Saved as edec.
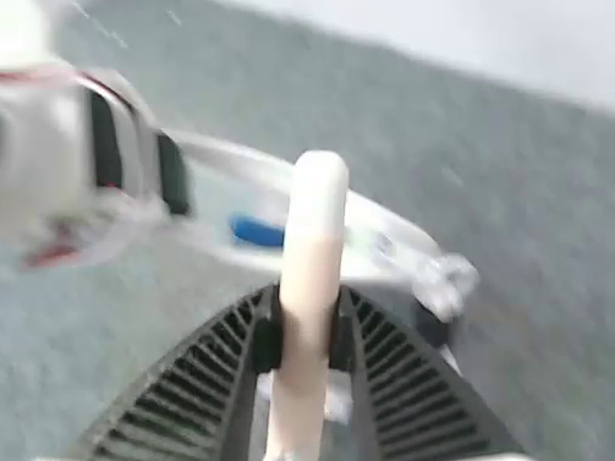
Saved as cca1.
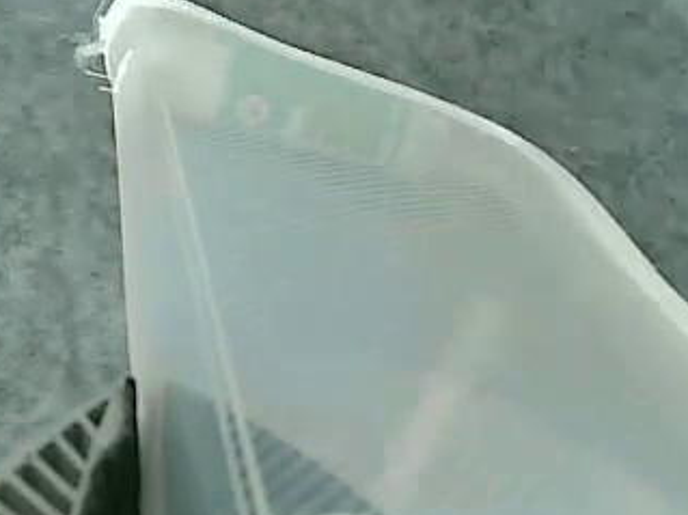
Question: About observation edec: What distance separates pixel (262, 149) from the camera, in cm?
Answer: Maybe 54.1 cm.

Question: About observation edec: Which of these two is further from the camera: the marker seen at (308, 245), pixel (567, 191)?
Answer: pixel (567, 191)

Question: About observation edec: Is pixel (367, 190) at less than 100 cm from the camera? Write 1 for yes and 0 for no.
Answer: 1

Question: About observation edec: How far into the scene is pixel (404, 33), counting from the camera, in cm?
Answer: Pixel (404, 33) sits about 52.8 cm away.

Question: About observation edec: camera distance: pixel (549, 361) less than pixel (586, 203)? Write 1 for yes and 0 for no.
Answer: 1

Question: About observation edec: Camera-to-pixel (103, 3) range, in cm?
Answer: 77.5 cm.

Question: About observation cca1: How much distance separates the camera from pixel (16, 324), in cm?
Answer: Roughly 24.6 cm.

